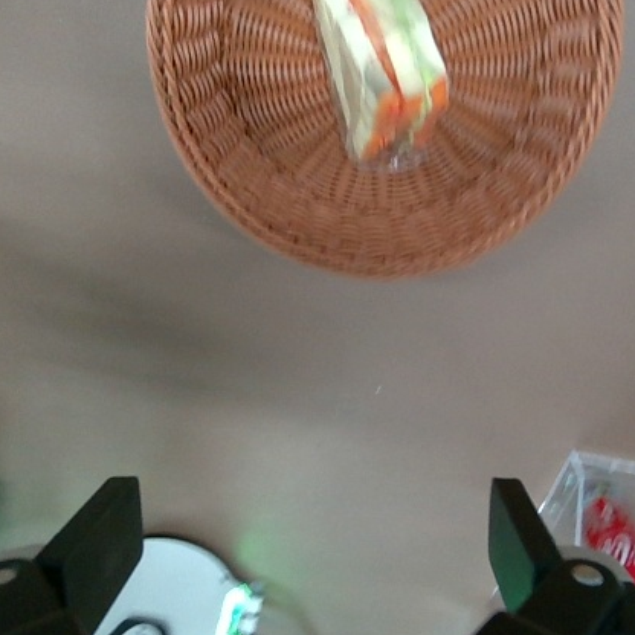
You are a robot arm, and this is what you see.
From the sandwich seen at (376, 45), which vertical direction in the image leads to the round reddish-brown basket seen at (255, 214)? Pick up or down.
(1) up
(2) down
(2) down
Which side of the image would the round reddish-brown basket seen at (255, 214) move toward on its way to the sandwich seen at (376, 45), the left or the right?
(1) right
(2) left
(1) right
